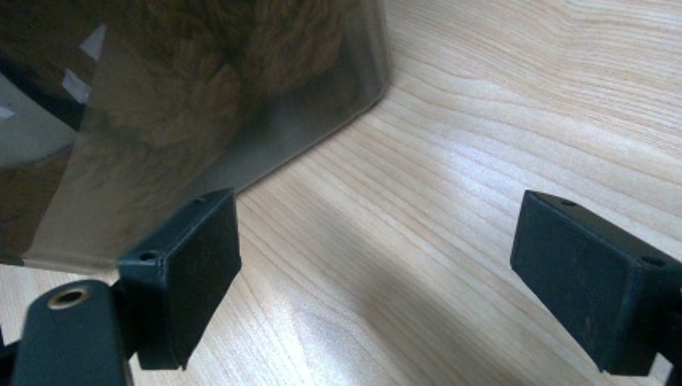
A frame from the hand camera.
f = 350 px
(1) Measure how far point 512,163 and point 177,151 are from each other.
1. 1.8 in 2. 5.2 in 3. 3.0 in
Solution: 2. 5.2 in
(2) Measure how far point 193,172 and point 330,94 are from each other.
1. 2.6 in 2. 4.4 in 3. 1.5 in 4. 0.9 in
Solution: 1. 2.6 in
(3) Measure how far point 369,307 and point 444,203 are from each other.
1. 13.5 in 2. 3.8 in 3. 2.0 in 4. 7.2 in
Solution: 3. 2.0 in
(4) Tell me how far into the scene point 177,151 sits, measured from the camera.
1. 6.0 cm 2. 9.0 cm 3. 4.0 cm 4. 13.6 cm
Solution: 4. 13.6 cm
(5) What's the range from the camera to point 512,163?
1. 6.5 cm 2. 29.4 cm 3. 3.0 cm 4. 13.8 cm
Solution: 4. 13.8 cm
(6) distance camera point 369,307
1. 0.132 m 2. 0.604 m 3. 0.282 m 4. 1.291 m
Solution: 1. 0.132 m
